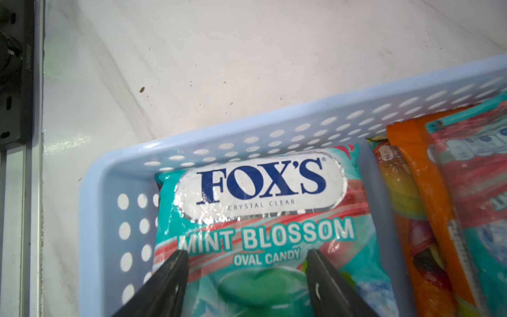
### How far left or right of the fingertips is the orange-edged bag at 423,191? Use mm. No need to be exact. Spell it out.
right one hundred thirteen millimetres

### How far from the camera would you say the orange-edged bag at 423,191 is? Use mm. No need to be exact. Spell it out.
one hundred thirteen millimetres

